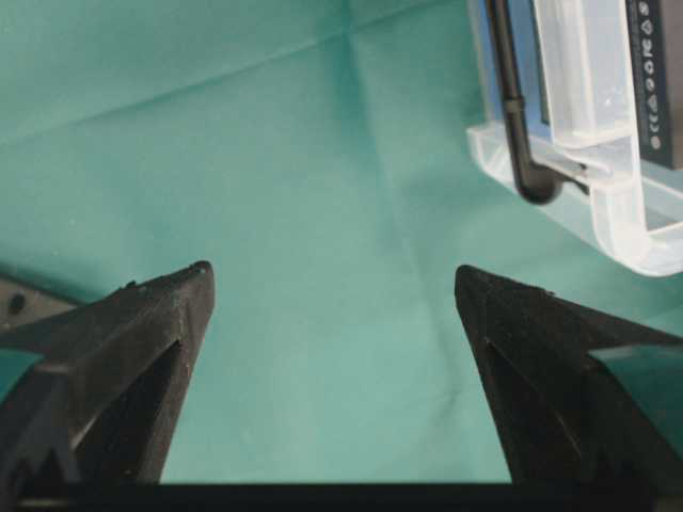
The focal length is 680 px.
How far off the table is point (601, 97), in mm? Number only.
161

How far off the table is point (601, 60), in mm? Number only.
161

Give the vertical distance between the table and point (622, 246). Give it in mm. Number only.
160

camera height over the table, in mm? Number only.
379

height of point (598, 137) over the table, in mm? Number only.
161

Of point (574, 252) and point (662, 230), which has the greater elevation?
point (662, 230)

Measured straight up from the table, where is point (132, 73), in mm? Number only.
0

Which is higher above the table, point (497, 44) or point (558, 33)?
point (558, 33)

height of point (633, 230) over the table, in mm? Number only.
161

